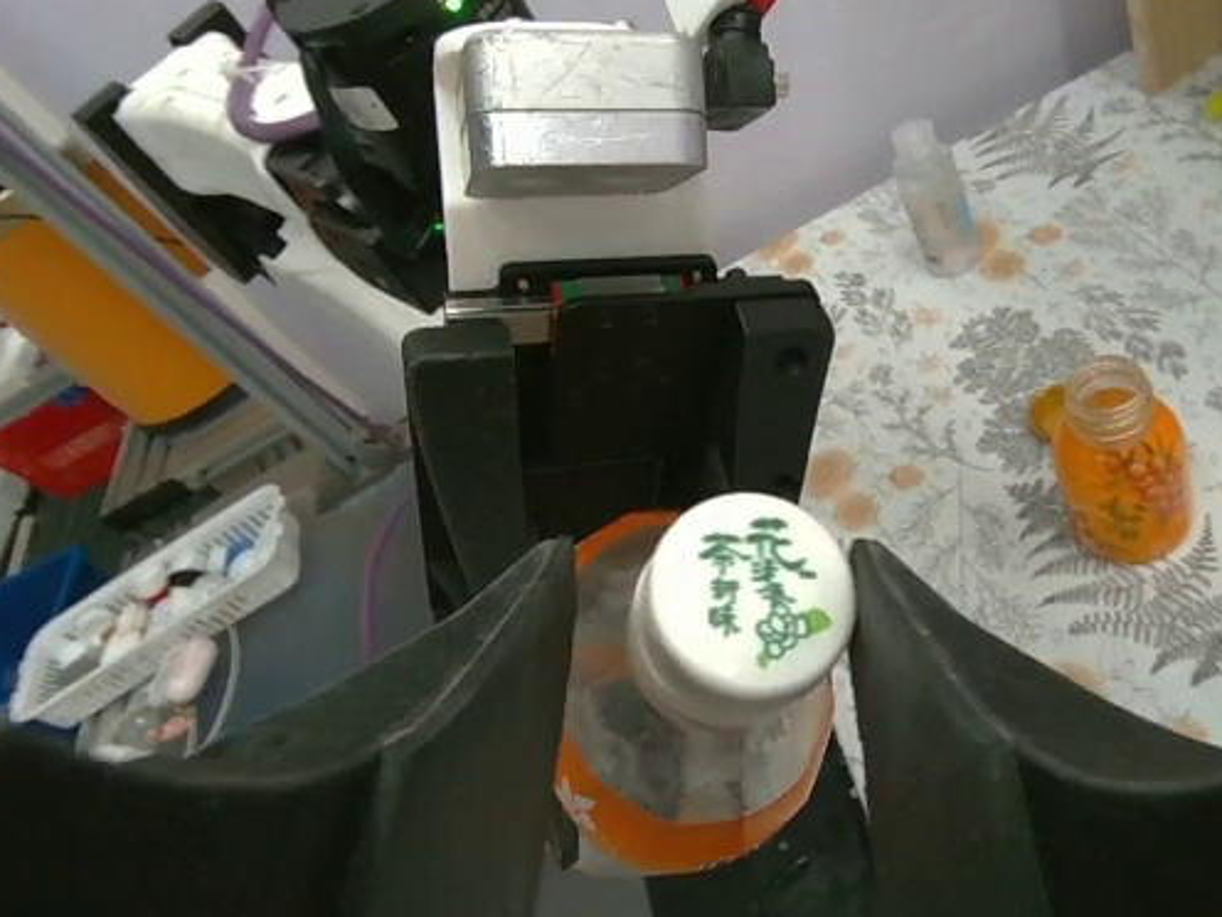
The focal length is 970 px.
With the gripper opened to 0.025 metres, will the slim orange bottle @ (1122, 462) fit between the fingers? Write 1 for yes and 0 for no.
0
How wide is the white cap @ (745, 600), so I know how far to open the claw (m)? Leave out the unit.
0.028
